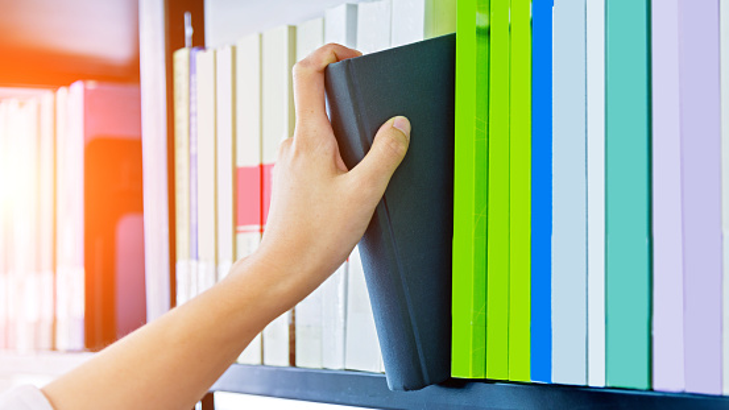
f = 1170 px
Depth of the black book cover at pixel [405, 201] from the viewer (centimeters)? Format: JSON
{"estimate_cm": 69.8}
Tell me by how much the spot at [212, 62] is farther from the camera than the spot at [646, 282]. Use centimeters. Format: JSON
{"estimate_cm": 27.8}
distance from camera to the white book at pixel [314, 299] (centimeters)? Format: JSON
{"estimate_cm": 81.6}
